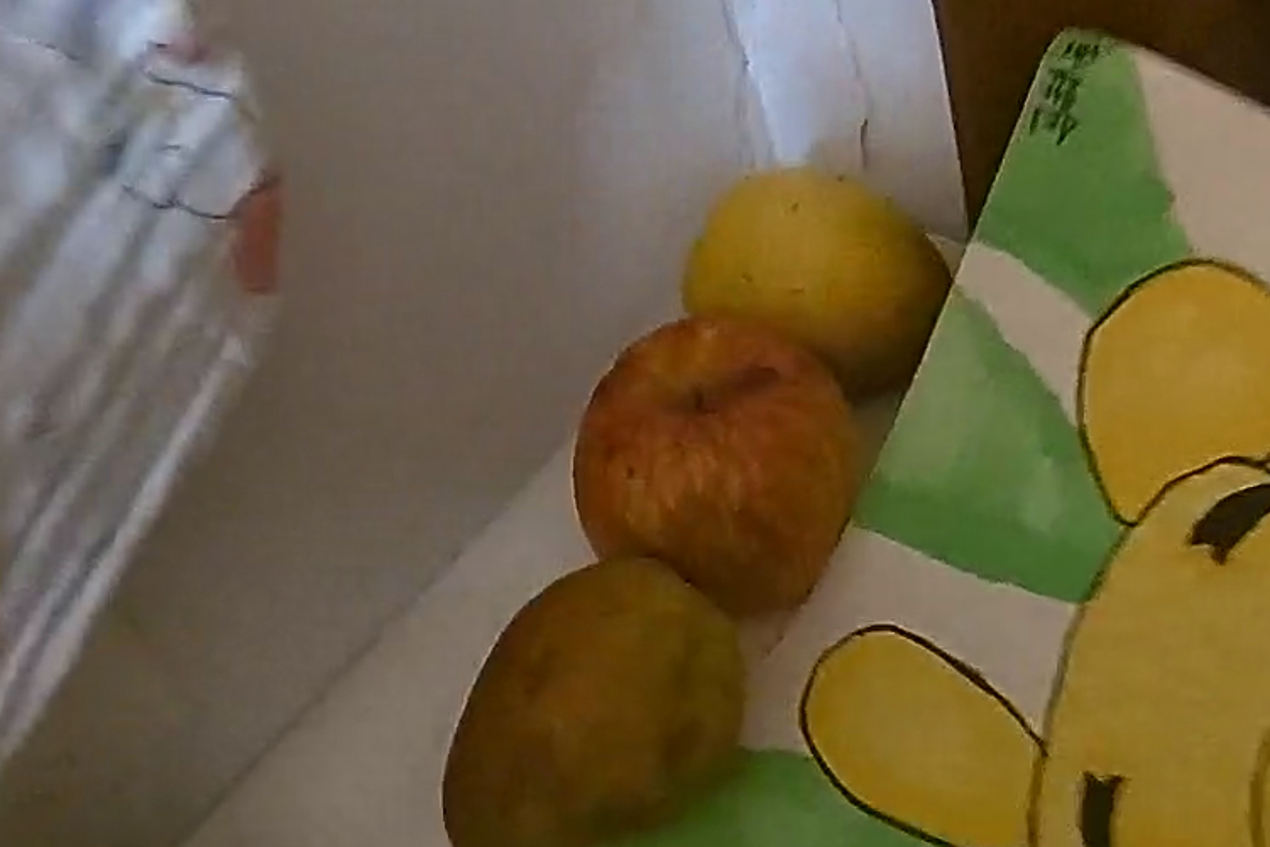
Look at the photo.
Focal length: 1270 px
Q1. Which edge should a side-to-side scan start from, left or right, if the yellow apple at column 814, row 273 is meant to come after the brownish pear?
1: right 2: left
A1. 2

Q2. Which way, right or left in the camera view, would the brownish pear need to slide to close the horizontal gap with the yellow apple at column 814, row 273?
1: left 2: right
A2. 2

